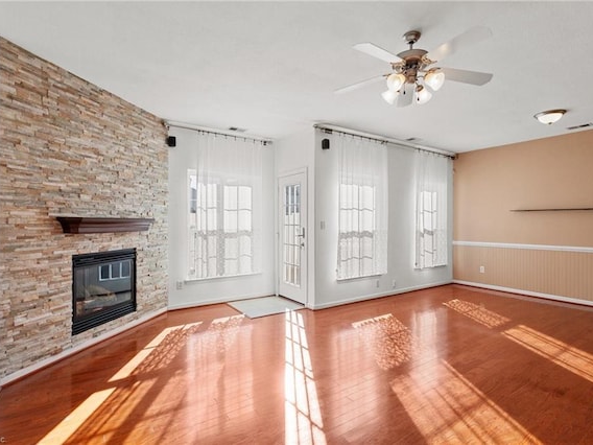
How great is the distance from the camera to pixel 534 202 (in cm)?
559

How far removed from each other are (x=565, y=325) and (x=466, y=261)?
8.60ft

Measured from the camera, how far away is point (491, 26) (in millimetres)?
2348

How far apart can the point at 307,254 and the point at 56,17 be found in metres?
3.68

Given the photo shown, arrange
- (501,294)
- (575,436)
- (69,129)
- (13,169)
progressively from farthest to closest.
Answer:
(501,294) > (69,129) > (13,169) > (575,436)

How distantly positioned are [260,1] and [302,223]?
129 inches

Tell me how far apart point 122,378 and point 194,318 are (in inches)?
65.4

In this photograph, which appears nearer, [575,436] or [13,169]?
[575,436]

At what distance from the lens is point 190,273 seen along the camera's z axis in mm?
4825

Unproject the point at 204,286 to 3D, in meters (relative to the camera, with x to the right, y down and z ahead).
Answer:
(-1.39, 0.97, 4.98)

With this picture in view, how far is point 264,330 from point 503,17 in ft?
12.0

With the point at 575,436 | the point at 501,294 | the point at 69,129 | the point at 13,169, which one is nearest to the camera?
the point at 575,436

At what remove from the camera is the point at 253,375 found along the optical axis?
2788mm

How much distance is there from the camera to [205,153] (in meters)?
4.90

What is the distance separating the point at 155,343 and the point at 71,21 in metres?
2.95

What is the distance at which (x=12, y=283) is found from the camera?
2.68 meters

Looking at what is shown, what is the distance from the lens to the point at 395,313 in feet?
15.0

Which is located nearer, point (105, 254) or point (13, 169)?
point (13, 169)

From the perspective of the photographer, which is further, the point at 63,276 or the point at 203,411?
the point at 63,276

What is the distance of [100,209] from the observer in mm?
3566

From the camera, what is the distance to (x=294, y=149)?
518cm

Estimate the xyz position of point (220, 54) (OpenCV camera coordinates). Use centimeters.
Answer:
(-63, -140, 276)

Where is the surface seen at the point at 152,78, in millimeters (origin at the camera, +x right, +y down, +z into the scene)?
(-1413, -1414, 3270)
